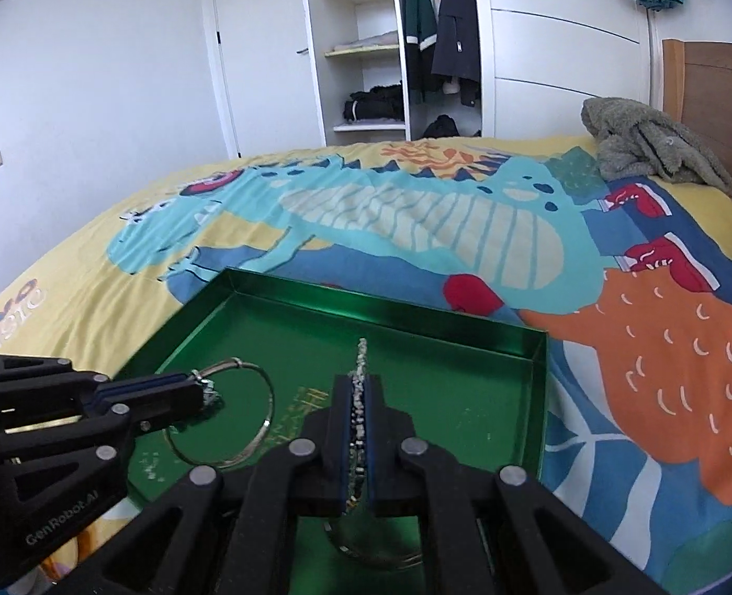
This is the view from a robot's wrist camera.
Find the distance between the open white wardrobe @ (362, 51) and the camera. Measure in inches.
~43.0in

nearer the camera? the spot at pixel (293, 77) or the tray @ (389, 306)
the tray @ (389, 306)

How far from the camera would you say the spot at pixel (588, 371) is? Measure in inches.
~7.5in

Pick the farther one: the spot at pixel (97, 211) or the spot at pixel (345, 293).
the spot at pixel (97, 211)

In this picture, how far from the camera is the spot at pixel (288, 239)? Measure in inches.
~15.7in

What distance separates the spot at pixel (256, 120) from the camera? Measure in inches.
~76.7in

Depth reading at the spot at pixel (145, 474)? Measure in inches.
~6.4in

